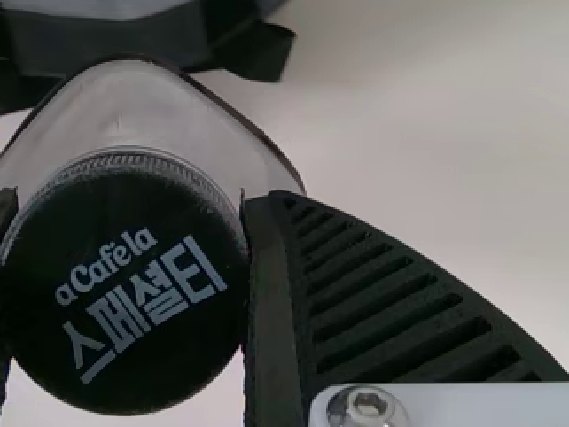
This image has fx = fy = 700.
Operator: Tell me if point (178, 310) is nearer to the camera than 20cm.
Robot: yes
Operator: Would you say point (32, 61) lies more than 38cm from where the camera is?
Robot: no
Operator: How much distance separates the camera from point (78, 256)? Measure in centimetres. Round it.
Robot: 10cm
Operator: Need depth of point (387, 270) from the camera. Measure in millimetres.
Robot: 98mm
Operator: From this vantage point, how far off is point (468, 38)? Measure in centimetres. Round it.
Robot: 36cm
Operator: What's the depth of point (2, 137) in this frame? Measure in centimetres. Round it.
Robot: 35cm
